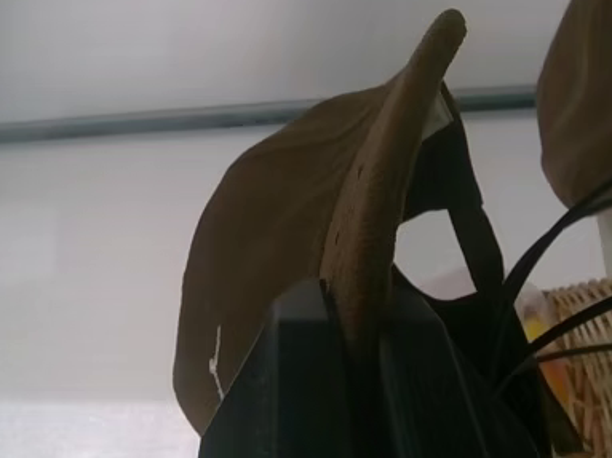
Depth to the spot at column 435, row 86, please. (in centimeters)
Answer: 10.5
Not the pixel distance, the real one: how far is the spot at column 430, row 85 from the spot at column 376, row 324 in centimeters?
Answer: 4.5
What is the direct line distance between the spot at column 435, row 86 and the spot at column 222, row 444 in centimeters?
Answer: 6.7
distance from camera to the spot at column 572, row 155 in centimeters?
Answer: 58.8
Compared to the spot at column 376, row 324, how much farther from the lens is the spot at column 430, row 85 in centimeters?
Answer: 2.5
